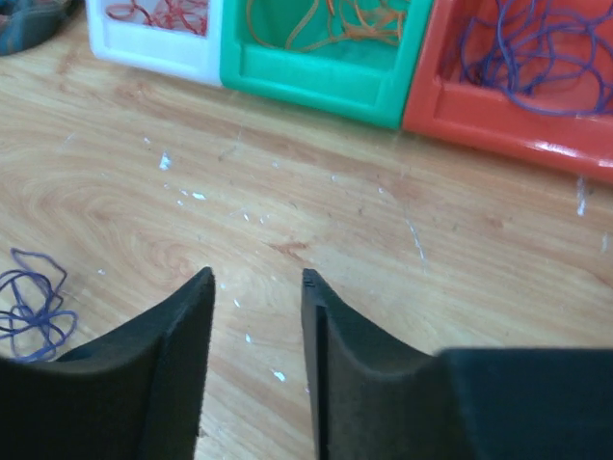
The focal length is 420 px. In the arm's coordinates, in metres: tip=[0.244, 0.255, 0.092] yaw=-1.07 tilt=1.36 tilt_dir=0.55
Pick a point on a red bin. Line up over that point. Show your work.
Red bin: pixel (612, 148)
Where the gripper would land: (299, 334)
Offset right in the image ≈ 0.155 m
Offset up in the image ≈ 0.068 m
Image right, in the arm's axes = (cos(yaw), sin(yaw)) = (cos(-1.07), sin(-1.07)) = (0.480, -0.877)
Image up, in the arm's axes = (-sin(yaw), cos(yaw)) = (0.877, 0.480)
Move = offset right * image right + offset up * image up = 0.155 * (0.480, -0.877) + 0.068 * (0.877, 0.480) = (0.134, -0.103) m
Goal = tip + move = (0.244, 0.255) + (0.134, -0.103) = (0.378, 0.152) m
Length of the move = sqrt(0.134^2 + (-0.103)^2) = 0.169 m
Lined up already (within 0.02 m)? 0.169 >= 0.02, so no
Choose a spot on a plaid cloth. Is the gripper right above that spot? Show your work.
Plaid cloth: pixel (2, 25)
Where the gripper would land: (299, 334)
Offset right in the image ≈ -0.271 m
Offset up in the image ≈ 0.293 m
Image right, in the arm's axes = (cos(yaw), sin(yaw)) = (cos(-1.07), sin(-1.07)) = (0.480, -0.877)
Image up, in the arm's axes = (-sin(yaw), cos(yaw)) = (0.877, 0.480)
Move = offset right * image right + offset up * image up = -0.271 * (0.480, -0.877) + 0.293 * (0.877, 0.480) = (0.127, 0.378) m
Goal = tip + move = (0.244, 0.255) + (0.127, 0.378) = (0.371, 0.633) m
Length of the move = sqrt(0.127^2 + 0.378^2) = 0.399 m
Lined up (within 0.02 m)? 0.399 >= 0.02, so no
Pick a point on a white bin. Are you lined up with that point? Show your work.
White bin: pixel (178, 54)
Where the gripper would land: (299, 334)
Offset right in the image ≈ -0.071 m
Offset up in the image ≈ 0.183 m
Image right, in the arm's axes = (cos(yaw), sin(yaw)) = (cos(-1.07), sin(-1.07)) = (0.480, -0.877)
Image up, in the arm's axes = (-sin(yaw), cos(yaw)) = (0.877, 0.480)
Move = offset right * image right + offset up * image up = -0.071 * (0.480, -0.877) + 0.183 * (0.877, 0.480) = (0.126, 0.150) m
Goal = tip + move = (0.244, 0.255) + (0.126, 0.150) = (0.370, 0.405) m
Length of the move = sqrt(0.126^2 + 0.150^2) = 0.196 m
Lined up (within 0.02 m)? 0.196 >= 0.02, so no
